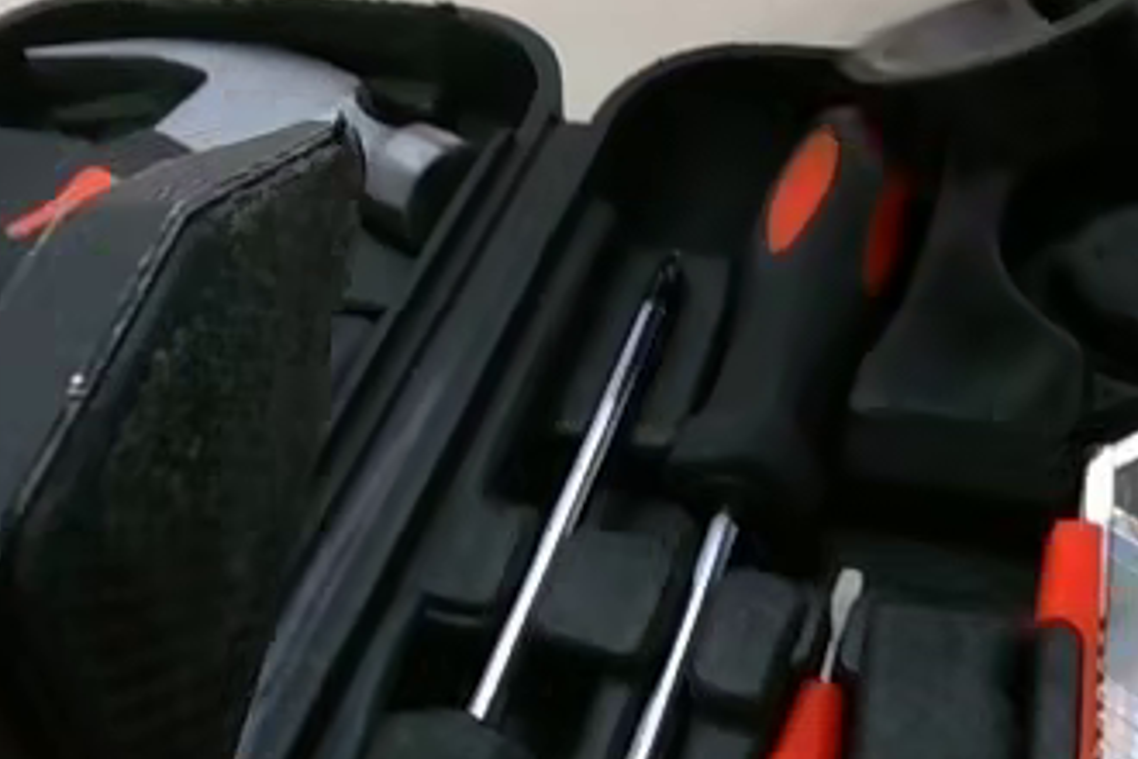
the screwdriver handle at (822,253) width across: 21 millimetres
